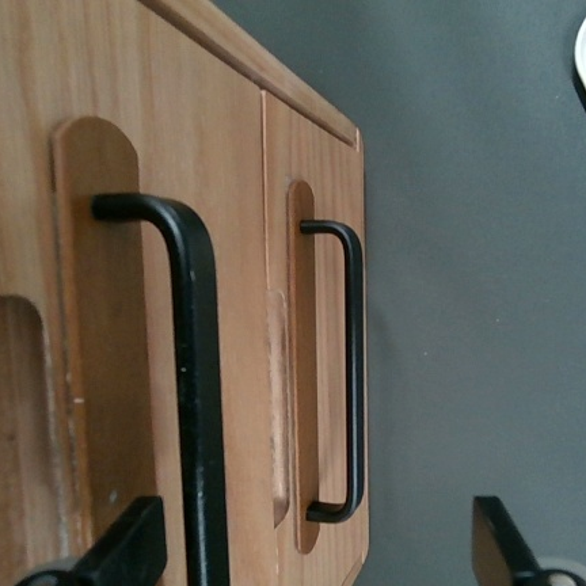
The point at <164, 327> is 25.6 centimeters above the floor.
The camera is 39.2 centimeters above the floor.
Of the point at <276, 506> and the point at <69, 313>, the point at <276, 506> is lower.
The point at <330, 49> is 0.0 centimeters above the floor.
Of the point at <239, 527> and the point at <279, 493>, the point at <239, 527> is higher.
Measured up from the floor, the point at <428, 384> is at 0.0 centimeters.
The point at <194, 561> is 27.9 centimeters above the floor.
